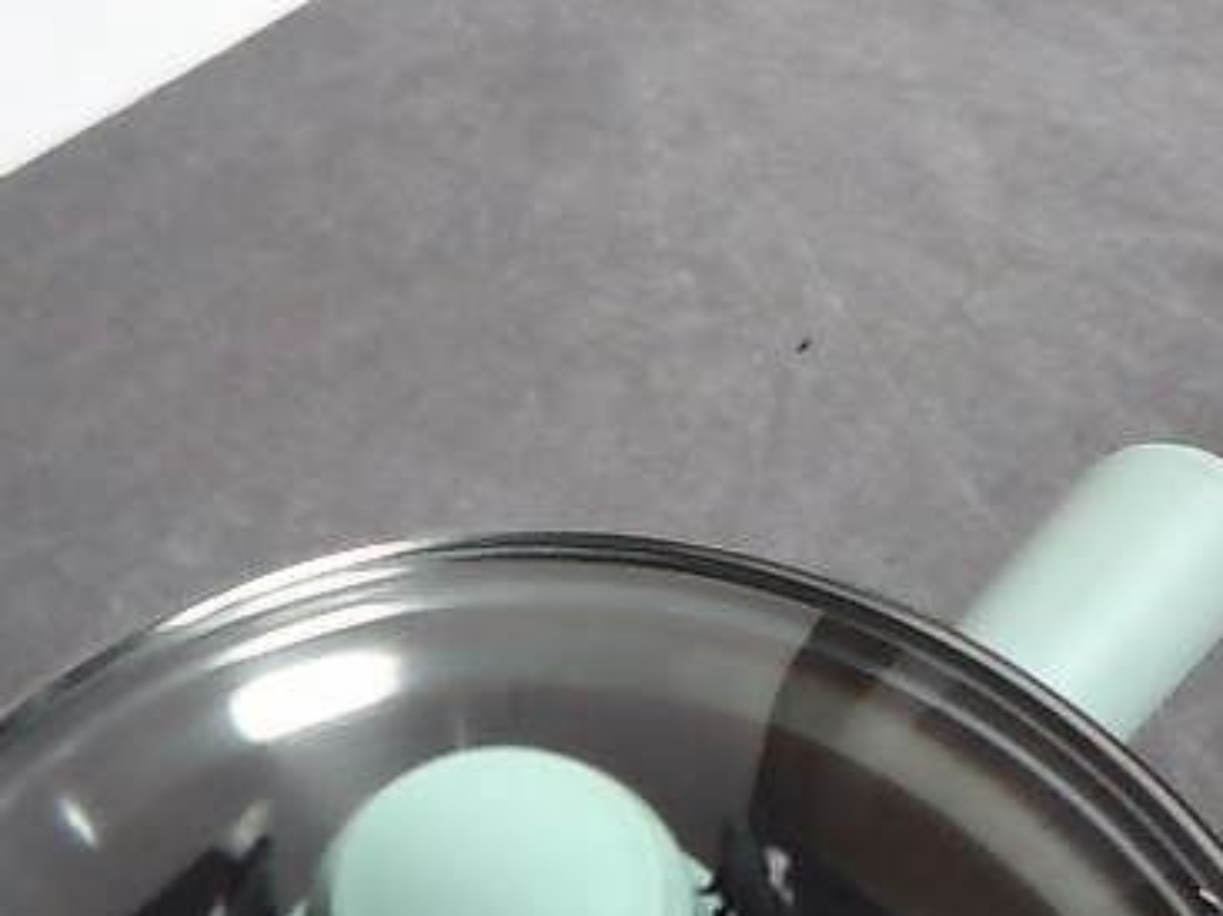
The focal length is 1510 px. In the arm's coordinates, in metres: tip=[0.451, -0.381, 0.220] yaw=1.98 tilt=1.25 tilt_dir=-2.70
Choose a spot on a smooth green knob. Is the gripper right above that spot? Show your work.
Smooth green knob: pixel (512, 910)
Spot straight below the gripper: (518, 871)
Gap right in the image ≈ 0.000 m
Gap up in the image ≈ -0.008 m
Image right, in the arm's axes = (cos(yaw), sin(yaw)) = (cos(1.98), sin(1.98)) = (-0.398, 0.917)
Image up, in the arm's axes = (-sin(yaw), cos(yaw)) = (-0.917, -0.398)
Move = gap right * image right + gap up * image up = 0.000 * (-0.398, 0.917) + (-0.008) * (-0.917, -0.398) = (0.007, 0.003) m
Target = tip + move = (0.451, -0.381) + (0.007, 0.003) = (0.458, -0.378) m
Length of the move = sqrt(0.007^2 + 0.003^2) = 0.008 m
Lined up (within 0.02 m)? 0.008 < 0.02, so yes
